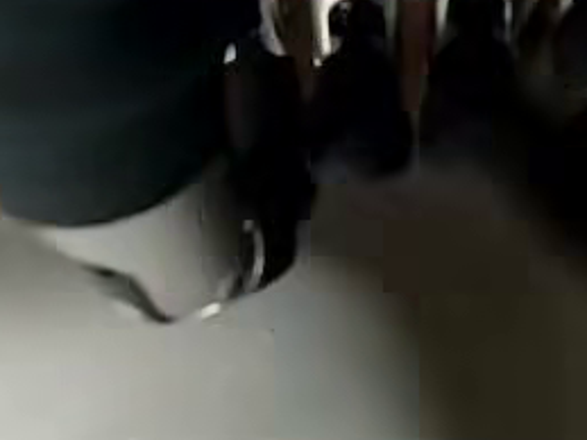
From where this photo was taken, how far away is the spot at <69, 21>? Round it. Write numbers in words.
Six centimetres
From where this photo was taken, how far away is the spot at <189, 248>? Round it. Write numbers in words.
Nine centimetres
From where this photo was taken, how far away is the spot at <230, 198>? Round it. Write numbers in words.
Nine centimetres
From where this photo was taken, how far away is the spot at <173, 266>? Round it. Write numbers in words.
Nine centimetres
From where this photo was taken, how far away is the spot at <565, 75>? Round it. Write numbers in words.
Eleven centimetres
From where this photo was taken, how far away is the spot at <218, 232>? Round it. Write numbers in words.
Nine centimetres
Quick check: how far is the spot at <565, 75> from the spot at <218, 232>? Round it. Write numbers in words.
Six centimetres
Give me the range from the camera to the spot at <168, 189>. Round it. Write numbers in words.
Eight centimetres
